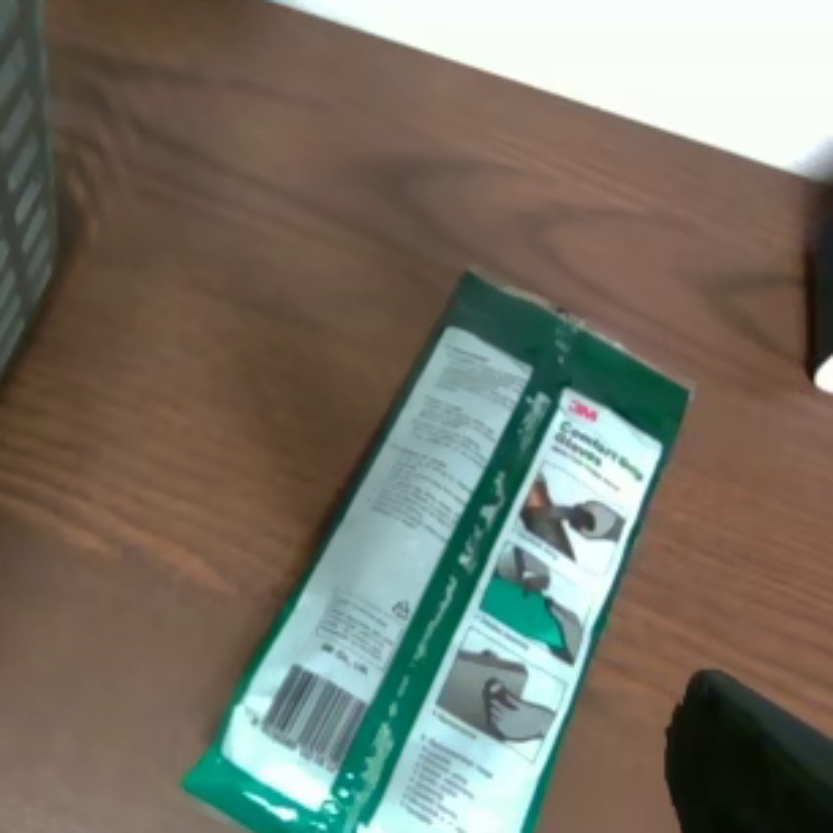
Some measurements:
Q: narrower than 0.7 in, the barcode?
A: no
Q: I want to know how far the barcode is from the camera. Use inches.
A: around 14.3 in
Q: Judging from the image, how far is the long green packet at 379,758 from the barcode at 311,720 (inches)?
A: around 1.2 in
